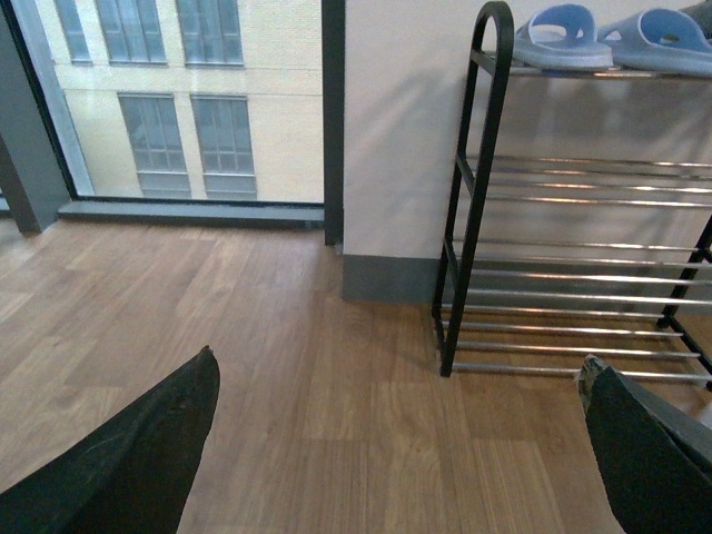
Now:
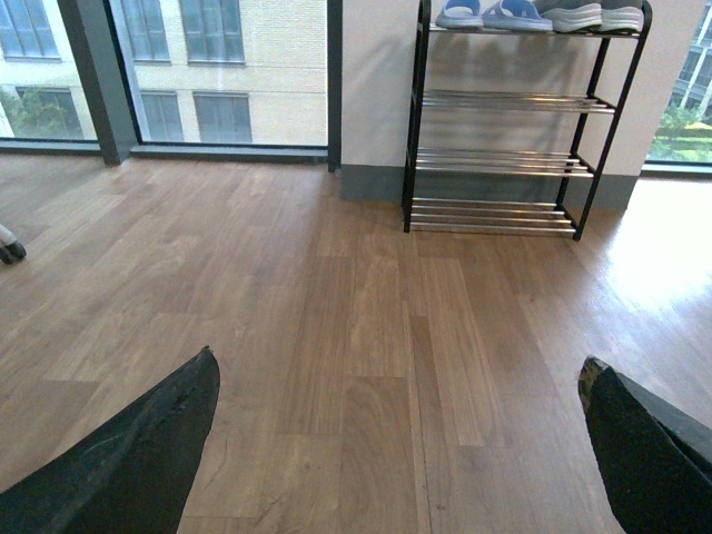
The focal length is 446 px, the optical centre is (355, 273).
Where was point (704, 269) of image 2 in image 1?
hidden
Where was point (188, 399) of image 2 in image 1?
on the gripper
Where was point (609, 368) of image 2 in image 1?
on the gripper
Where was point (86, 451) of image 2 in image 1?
on the gripper
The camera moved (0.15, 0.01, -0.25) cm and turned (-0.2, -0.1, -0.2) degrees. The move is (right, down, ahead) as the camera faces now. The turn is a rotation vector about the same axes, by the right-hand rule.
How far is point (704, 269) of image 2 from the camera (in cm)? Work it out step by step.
Same point in image 1: hidden, so can't triangulate
Depth by eye ≈ 111.9 cm
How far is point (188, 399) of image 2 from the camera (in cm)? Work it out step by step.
Same point in image 1: it moves with the camera, so can't triangulate
Depth by eye ≈ 8.3 cm
